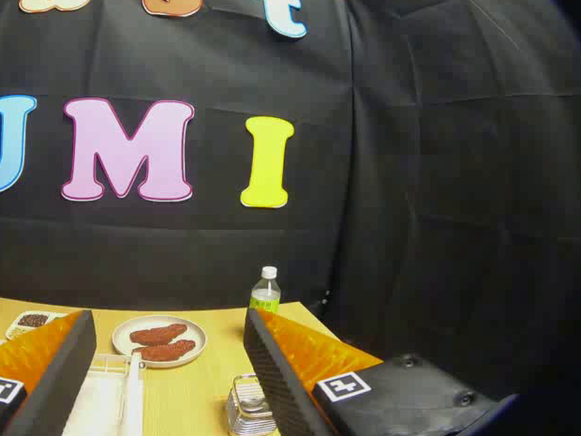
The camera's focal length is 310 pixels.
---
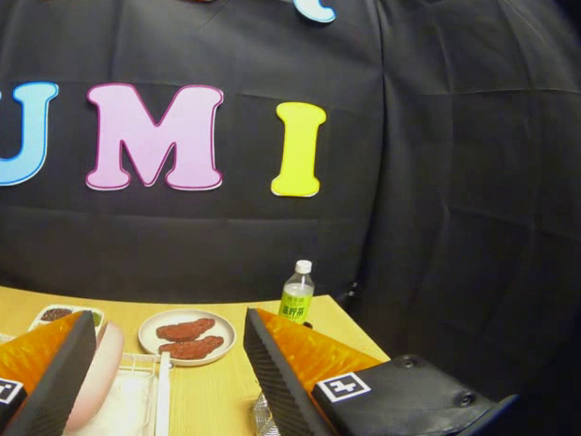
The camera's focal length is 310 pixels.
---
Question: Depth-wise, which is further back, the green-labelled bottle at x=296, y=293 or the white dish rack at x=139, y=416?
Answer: the green-labelled bottle

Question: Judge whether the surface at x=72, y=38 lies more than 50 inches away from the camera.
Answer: no

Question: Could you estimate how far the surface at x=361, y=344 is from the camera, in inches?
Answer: 25.4 inches

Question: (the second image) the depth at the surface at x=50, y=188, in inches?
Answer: 23.3 inches

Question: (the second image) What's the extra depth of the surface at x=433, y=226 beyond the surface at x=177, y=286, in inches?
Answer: 5.1 inches

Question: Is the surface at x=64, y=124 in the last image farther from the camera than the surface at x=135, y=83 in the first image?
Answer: no

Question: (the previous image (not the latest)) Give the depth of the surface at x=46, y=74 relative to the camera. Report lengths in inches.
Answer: 20.8 inches

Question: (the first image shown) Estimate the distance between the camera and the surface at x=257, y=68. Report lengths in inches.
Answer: 33.7 inches

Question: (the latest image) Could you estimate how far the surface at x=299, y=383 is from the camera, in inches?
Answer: 3.4 inches

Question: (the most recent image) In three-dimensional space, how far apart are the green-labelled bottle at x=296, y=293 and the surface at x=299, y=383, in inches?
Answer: 20.2 inches

